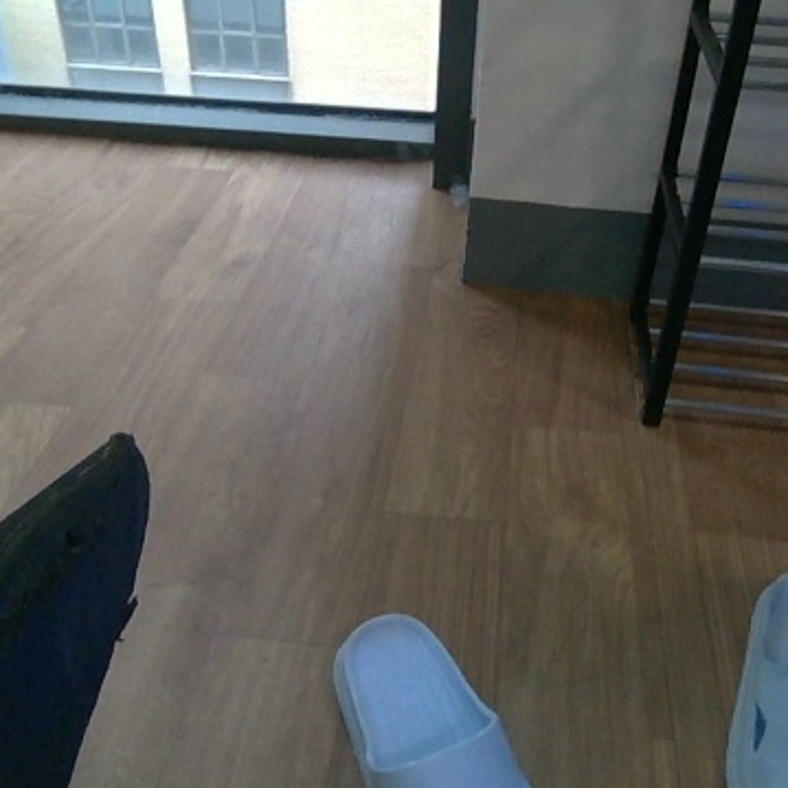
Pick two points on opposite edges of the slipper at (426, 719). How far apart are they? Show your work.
Real span ~ 8.6 cm
Endpoints: (356, 752), (476, 696)
Span in pixels = sqrt((476 - 356)**2 + (752 - 696)**2) = 132 px
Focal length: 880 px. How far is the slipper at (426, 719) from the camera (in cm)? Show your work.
Distance = focal length * real span / span in pixels = 880 * 8.6 / 132 = 57.3 cm
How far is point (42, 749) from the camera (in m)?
0.078
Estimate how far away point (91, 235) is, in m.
1.176
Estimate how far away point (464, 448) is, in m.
0.825
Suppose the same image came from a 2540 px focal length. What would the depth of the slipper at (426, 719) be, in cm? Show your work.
Distance = focal length * real span / span in pixels = 2540 * 8.6 / 132 = 165.5 cm
